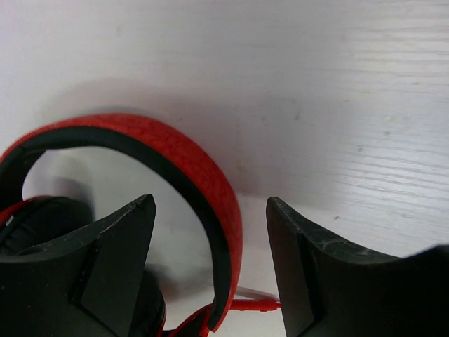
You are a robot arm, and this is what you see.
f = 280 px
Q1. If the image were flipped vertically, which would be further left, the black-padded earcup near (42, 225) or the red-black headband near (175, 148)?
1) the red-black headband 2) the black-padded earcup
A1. 2

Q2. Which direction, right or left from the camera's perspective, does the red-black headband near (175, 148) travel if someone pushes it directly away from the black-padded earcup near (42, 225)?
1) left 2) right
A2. 2

